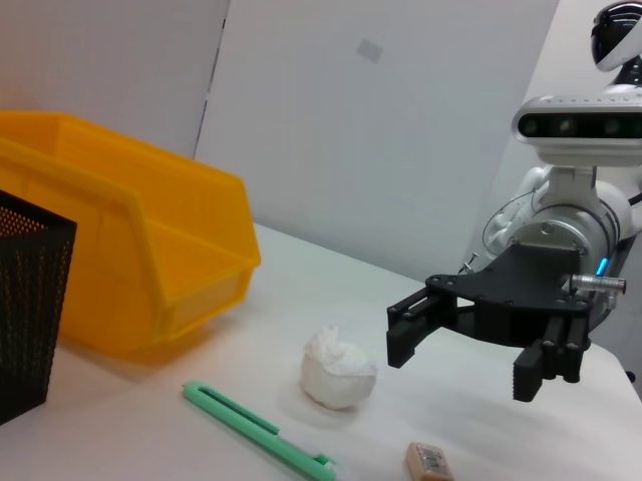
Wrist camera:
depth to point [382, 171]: 0.829 meters.
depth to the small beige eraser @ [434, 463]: 0.380 meters.
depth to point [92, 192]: 0.382 meters.
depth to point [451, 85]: 0.790 meters.
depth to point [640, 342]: 2.074 meters.
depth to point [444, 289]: 0.367 meters.
